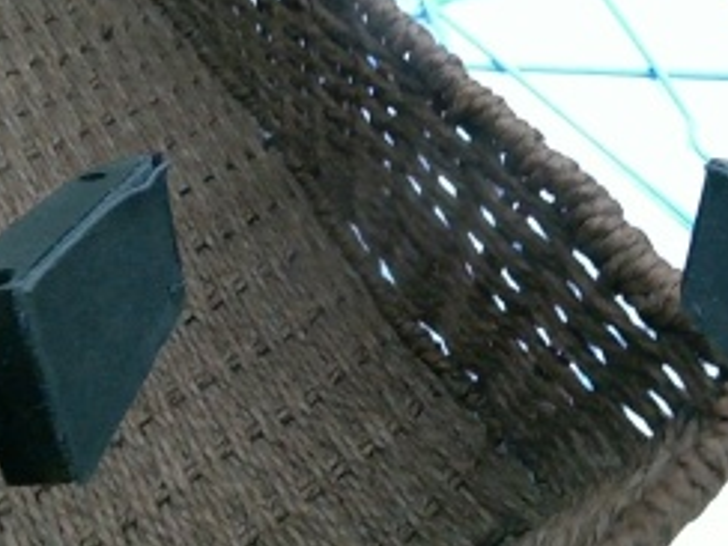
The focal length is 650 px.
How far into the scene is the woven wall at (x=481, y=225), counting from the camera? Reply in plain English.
Close to 164 mm.
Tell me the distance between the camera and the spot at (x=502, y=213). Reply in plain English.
154 mm.
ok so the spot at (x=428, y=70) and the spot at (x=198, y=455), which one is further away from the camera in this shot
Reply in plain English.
The spot at (x=198, y=455) is further away.
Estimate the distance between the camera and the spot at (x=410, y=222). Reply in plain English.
Estimated at 201 mm.
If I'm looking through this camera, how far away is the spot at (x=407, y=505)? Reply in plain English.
It's roughly 209 mm from the lens.
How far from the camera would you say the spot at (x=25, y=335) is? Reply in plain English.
It's about 69 mm away.
